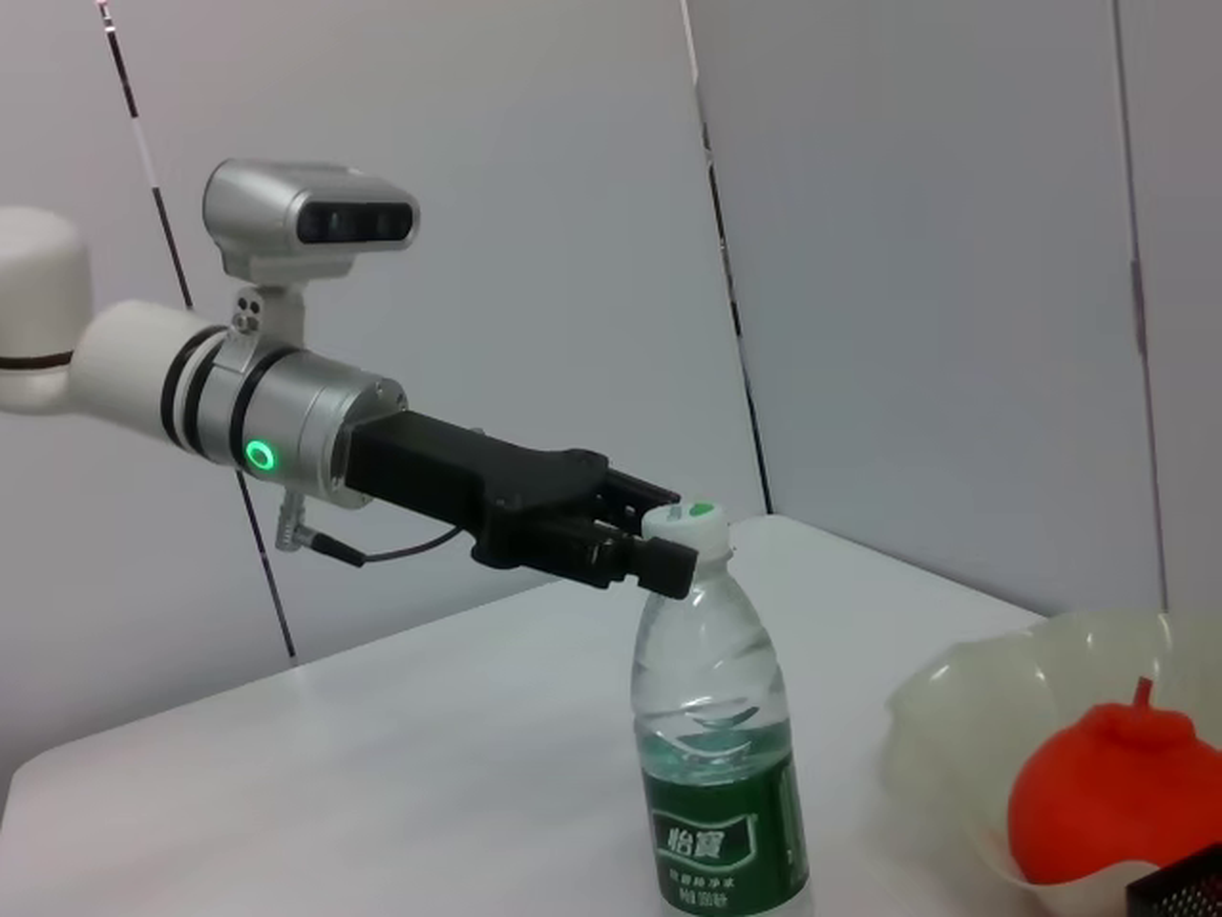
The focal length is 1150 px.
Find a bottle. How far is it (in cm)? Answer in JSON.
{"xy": [711, 707], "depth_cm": 41.4}
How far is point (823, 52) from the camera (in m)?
0.73
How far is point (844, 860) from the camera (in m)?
0.50
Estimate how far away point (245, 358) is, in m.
0.46
